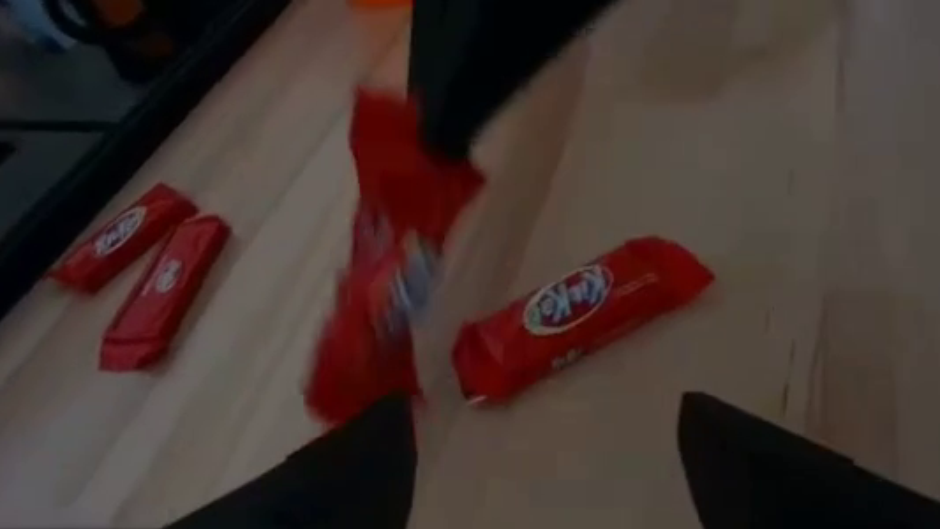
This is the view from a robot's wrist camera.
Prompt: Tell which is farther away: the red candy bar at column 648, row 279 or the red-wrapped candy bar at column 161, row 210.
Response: the red-wrapped candy bar

